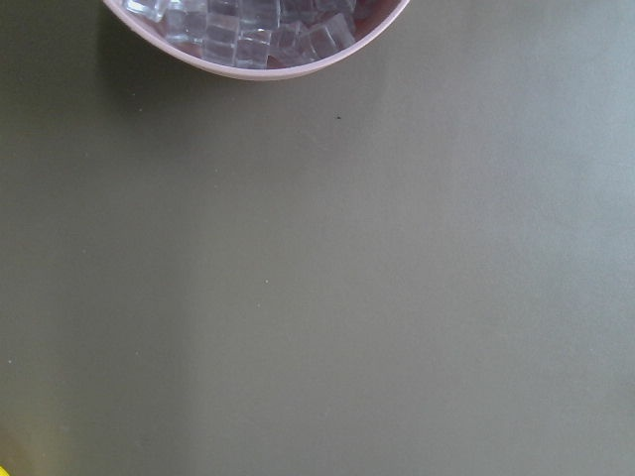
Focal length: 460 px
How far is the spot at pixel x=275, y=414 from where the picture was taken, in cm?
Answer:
Looks like 35.5 cm.
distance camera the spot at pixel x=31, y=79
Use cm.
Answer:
About 31.7 cm.
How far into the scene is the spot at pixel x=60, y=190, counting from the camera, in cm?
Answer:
32.5 cm.
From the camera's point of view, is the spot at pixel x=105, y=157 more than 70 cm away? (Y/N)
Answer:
N
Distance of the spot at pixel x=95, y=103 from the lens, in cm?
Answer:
Roughly 32.3 cm from the viewpoint.
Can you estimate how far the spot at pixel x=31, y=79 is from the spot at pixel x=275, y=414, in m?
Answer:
Approximately 0.299 m.
